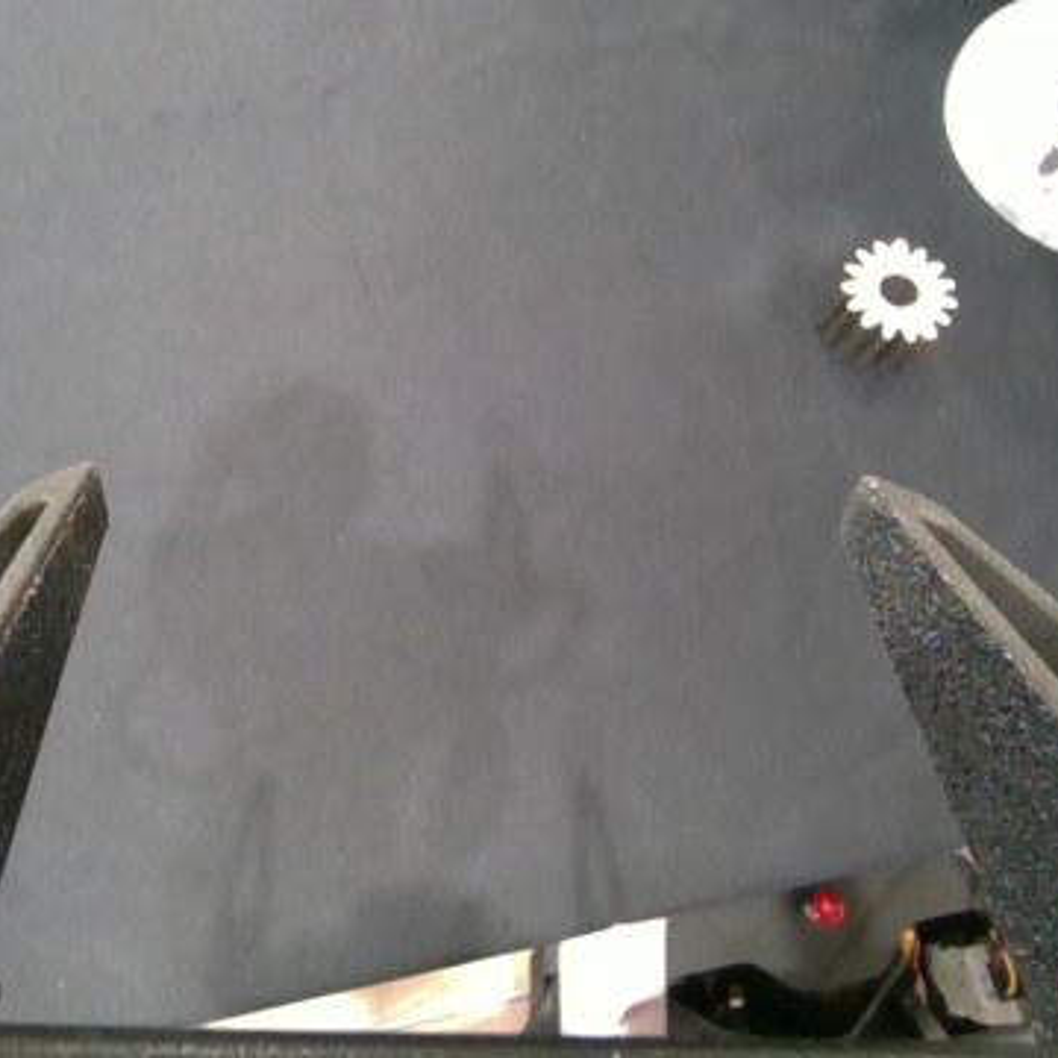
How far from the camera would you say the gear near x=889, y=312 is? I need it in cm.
35.1 centimetres.
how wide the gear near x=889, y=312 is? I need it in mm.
39 millimetres.
